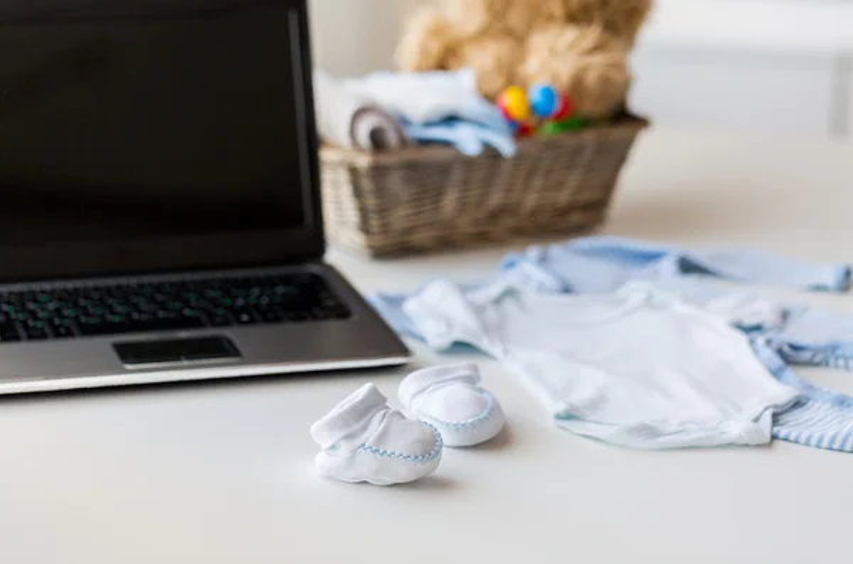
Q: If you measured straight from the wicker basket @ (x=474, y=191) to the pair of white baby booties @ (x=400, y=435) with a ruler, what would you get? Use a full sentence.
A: The segment joining the wicker basket @ (x=474, y=191) and the pair of white baby booties @ (x=400, y=435) has a length of 2 ft.
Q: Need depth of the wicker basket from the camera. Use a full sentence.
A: The distance from the camera to the wicker basket comes out to 6 ft.
